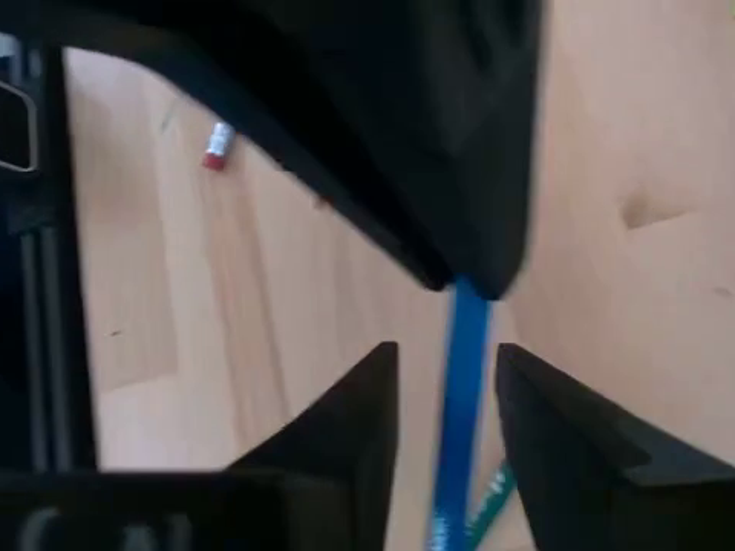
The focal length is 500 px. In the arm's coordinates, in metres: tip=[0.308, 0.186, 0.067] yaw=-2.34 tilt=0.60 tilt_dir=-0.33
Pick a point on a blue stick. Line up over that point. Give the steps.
Blue stick: pixel (470, 316)
Spot straight below the gripper: (454, 357)
Error right in the picture ≈ 0.006 m
Error up in the picture ≈ 0.006 m
Picture right, in the arm's axes = (cos(yaw), sin(yaw)) = (cos(-2.34), sin(-2.34)) = (-0.696, -0.718)
Picture up, in the arm's axes = (-sin(yaw), cos(yaw)) = (0.718, -0.696)
Move = error right × picture right + error up × picture up = 0.006 × (-0.696, -0.718) + 0.006 × (0.718, -0.696) = (0.000, -0.008) m
Target = tip + move = (0.308, 0.186) + (0.000, -0.008) = (0.308, 0.178) m
Distance to move = √(0.000² + (-0.008)²) = 0.008 m
Lined up already (within 0.02 m)? 0.008 < 0.02, so yes
